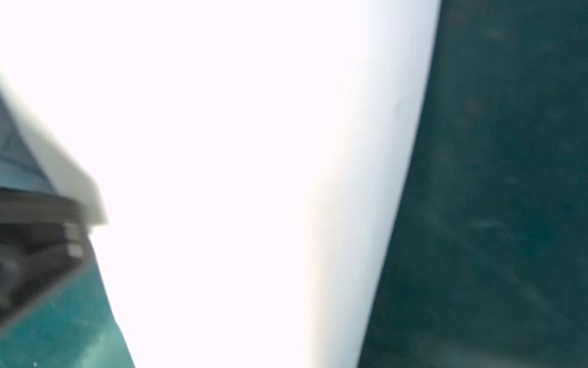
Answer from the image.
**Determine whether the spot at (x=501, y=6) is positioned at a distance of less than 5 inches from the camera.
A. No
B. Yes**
B.

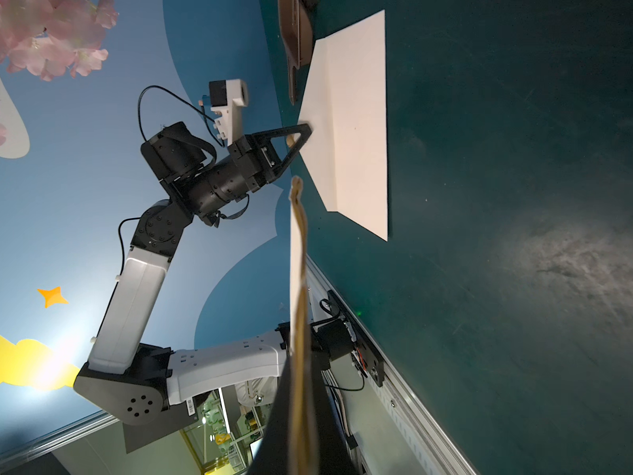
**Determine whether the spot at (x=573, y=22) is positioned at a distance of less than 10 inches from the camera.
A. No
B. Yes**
B.

